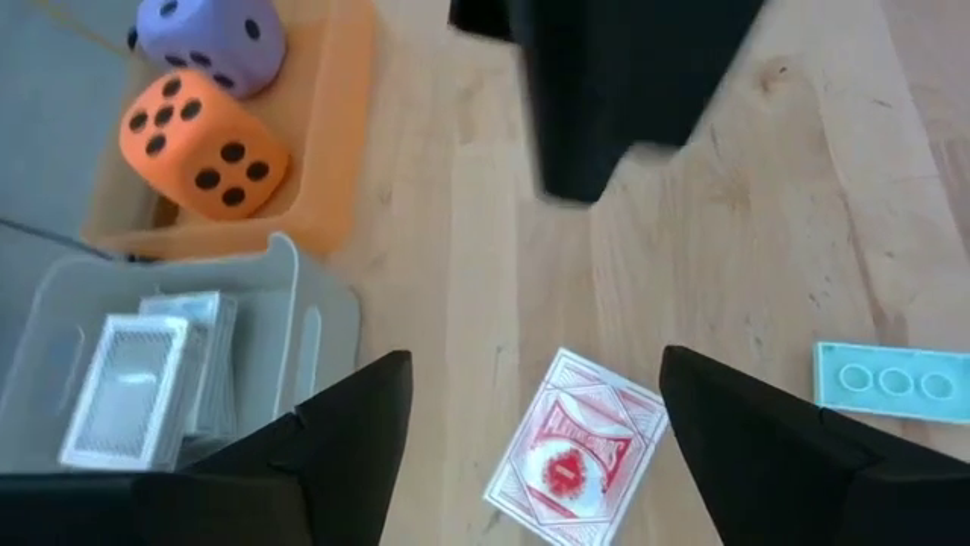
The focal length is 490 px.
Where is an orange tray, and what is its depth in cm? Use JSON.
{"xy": [311, 214], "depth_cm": 31.0}
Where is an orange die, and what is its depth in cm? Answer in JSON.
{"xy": [200, 149], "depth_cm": 32.8}
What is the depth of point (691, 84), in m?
0.064
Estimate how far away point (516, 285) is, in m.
0.311
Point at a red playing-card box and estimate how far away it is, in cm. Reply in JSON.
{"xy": [573, 463], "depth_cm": 25.2}
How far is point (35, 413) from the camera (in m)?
0.303
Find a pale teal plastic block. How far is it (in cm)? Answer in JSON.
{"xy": [894, 381], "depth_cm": 22.9}
